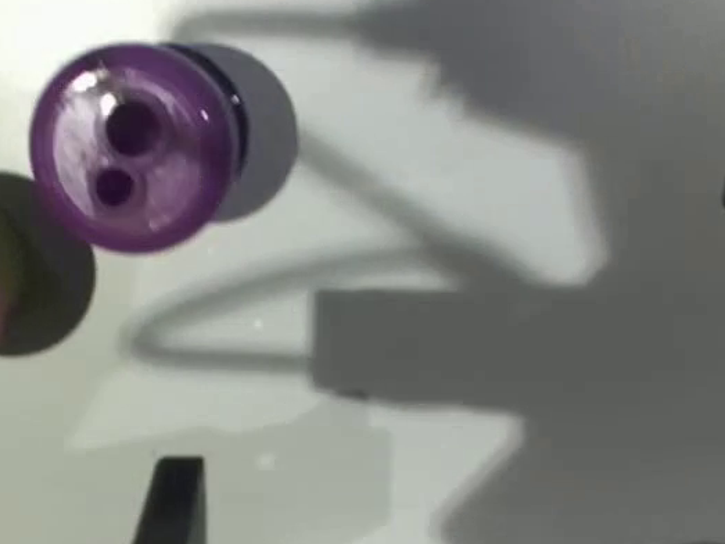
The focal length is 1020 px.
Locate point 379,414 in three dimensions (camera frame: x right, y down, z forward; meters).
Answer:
(0.005, 0.042, 0.295)

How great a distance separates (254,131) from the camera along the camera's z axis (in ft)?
0.908

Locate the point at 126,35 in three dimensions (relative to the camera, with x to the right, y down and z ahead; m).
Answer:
(-0.062, -0.062, 0.270)

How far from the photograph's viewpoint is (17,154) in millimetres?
276

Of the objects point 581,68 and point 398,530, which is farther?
point 398,530

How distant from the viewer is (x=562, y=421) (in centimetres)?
29.8

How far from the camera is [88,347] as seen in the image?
0.287 m

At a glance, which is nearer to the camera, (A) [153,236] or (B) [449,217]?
(A) [153,236]

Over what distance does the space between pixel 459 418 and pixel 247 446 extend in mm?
63

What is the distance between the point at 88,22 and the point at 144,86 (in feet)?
0.209

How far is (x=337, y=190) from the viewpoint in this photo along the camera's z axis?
0.922 ft

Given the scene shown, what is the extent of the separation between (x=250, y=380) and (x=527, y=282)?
0.273ft

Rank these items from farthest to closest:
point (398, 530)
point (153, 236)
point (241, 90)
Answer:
1. point (398, 530)
2. point (241, 90)
3. point (153, 236)

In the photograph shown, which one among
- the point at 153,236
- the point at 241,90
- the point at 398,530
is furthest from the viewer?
the point at 398,530

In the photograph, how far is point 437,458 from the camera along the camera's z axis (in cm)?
29.9

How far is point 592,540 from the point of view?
0.307 metres

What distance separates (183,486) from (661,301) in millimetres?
187

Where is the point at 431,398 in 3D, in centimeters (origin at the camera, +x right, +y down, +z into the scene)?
(2.0, 3.7, 29.5)

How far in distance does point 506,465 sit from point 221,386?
0.087m

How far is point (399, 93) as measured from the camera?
27.6cm

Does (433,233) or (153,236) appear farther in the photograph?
(433,233)

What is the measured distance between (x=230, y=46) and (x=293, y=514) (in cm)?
13.6

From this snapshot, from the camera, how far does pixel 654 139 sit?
0.282 m
